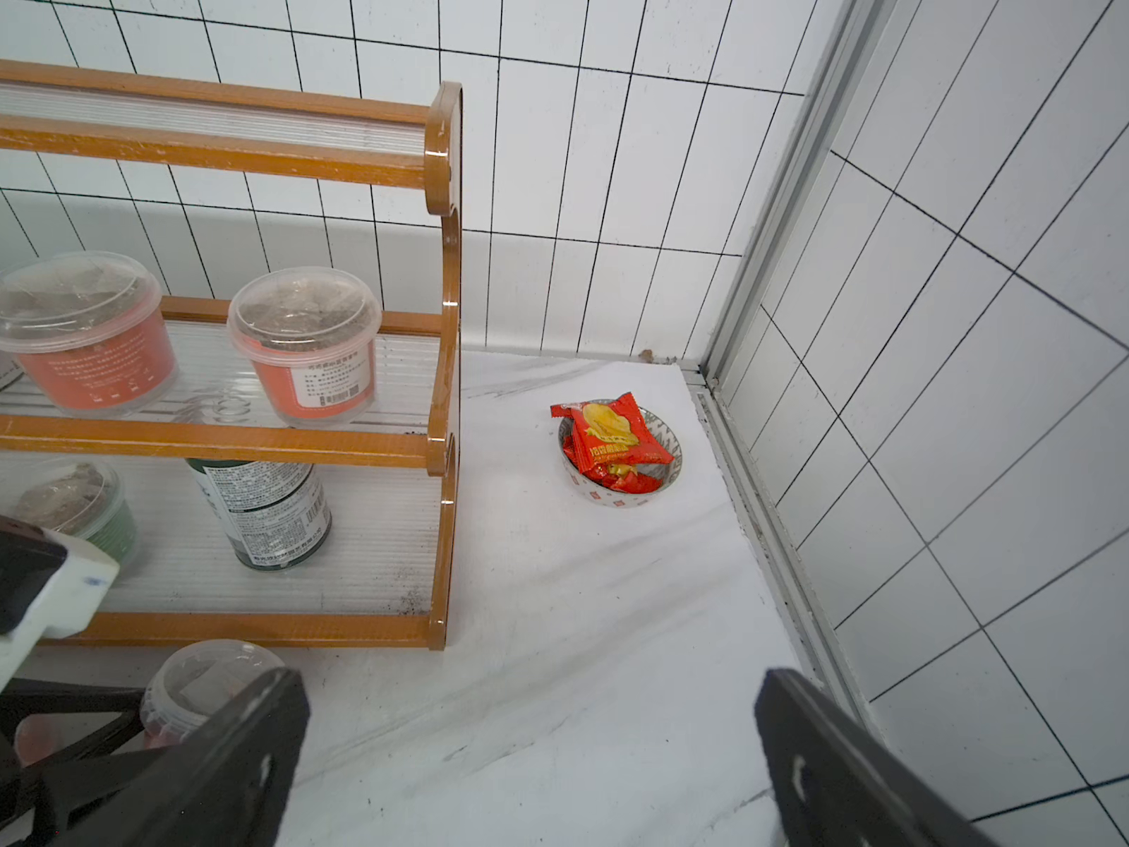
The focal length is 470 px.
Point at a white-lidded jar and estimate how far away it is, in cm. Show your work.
Pixel: (303, 322)
Edge pixels: (295, 425), (309, 267)
Size in pixels = √((309 - 295)² + (425 - 267)²) = 159 px
True size ≈ 8.8 cm
Depth = focal length · true size / size in pixels = 470 · 8.8 / 159 = 26.0 cm
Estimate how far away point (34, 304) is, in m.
0.243
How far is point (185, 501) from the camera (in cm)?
41.7
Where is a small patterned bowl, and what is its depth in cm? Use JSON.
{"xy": [595, 492], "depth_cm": 42.3}
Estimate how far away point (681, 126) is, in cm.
49.8
